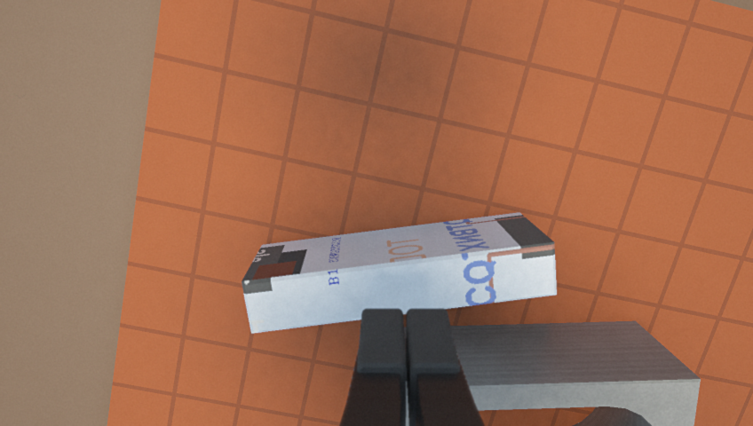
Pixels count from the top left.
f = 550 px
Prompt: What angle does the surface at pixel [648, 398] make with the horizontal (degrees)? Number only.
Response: 0

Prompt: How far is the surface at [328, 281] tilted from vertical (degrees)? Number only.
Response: 90

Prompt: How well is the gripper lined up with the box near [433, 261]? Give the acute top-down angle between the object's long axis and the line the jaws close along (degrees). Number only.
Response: 7

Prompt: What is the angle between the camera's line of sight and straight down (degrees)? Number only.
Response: 14

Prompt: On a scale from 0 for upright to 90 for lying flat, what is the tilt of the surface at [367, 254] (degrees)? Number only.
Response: 0

